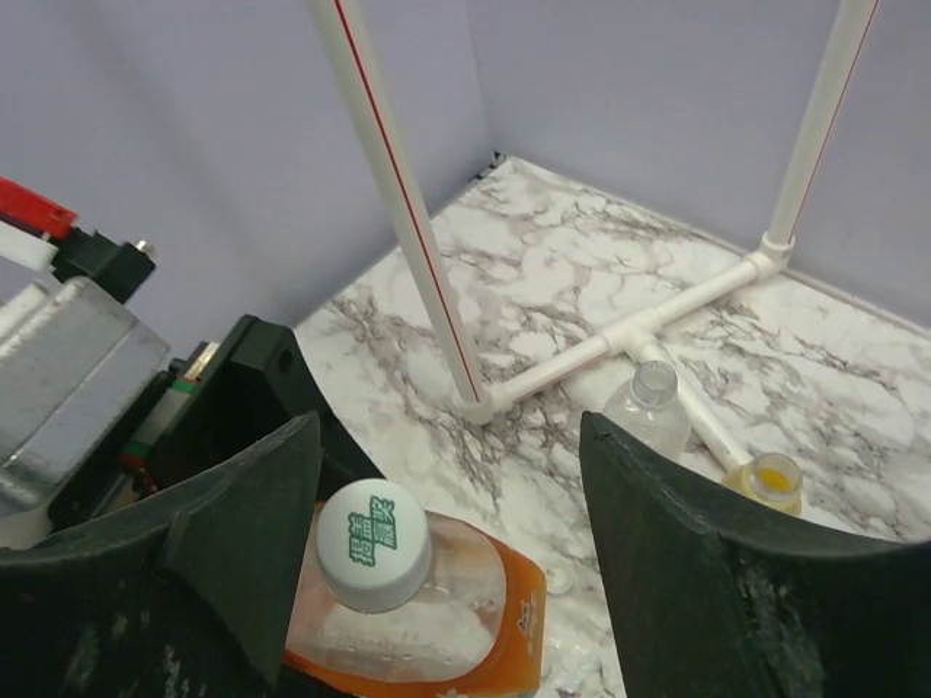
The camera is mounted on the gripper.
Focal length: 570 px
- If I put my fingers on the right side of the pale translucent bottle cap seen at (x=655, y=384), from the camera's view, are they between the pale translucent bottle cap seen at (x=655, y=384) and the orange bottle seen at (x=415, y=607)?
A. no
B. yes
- A. no
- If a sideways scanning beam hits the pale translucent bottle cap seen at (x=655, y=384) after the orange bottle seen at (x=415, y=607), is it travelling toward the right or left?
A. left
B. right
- B. right
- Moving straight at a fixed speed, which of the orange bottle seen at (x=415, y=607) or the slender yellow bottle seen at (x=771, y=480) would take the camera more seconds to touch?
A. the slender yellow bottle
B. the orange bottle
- A. the slender yellow bottle
